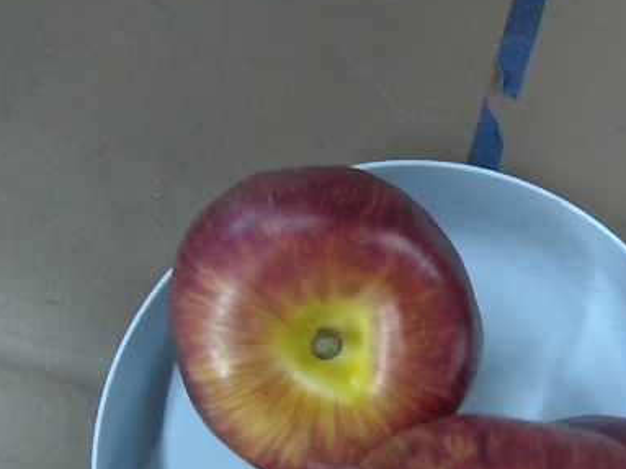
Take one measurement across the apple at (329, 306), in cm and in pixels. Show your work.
Actual size ≈ 6.8 cm
Edges: (190, 393), (445, 236)
Size in pixels = √((445 − 190)² + (393 − 236)²) = 299 px
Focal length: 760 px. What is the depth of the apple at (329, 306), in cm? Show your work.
Distance = focal length × actual size ÷ size in pixels = 760 × 6.8 ÷ 299 = 17.3 cm
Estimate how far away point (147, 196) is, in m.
0.230
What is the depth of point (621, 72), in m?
0.235
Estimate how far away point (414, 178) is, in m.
0.215
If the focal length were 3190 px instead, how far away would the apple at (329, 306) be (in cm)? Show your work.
Distance = focal length × actual size ÷ size in pixels = 3190 × 6.8 ÷ 299 = 72.5 cm
